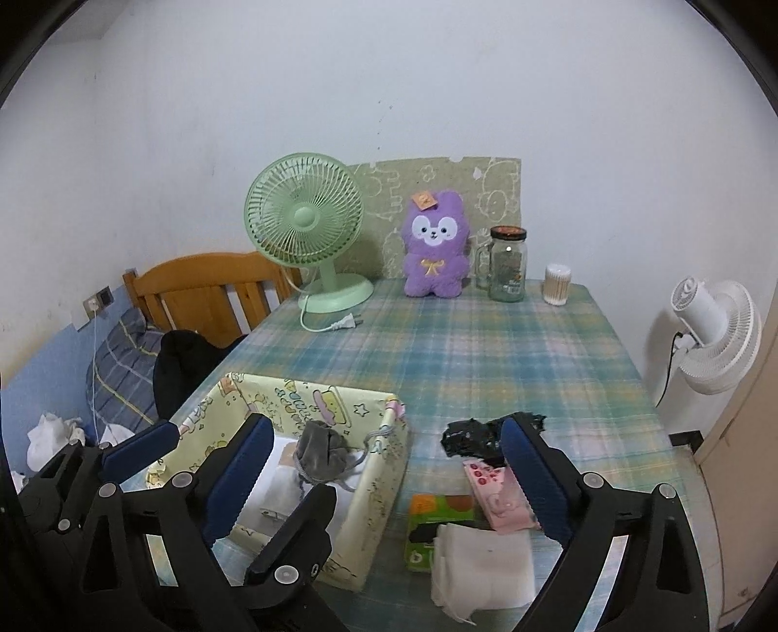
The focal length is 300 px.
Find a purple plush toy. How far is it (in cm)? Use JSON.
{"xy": [435, 248], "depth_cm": 56.1}
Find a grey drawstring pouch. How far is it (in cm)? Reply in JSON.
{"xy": [321, 455], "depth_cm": 24.7}
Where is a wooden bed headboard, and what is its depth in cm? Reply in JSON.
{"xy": [209, 287], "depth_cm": 85.5}
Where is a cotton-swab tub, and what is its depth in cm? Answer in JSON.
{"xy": [557, 285], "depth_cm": 51.0}
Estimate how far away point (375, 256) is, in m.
0.707
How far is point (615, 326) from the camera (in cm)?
62.6
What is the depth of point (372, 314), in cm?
57.9
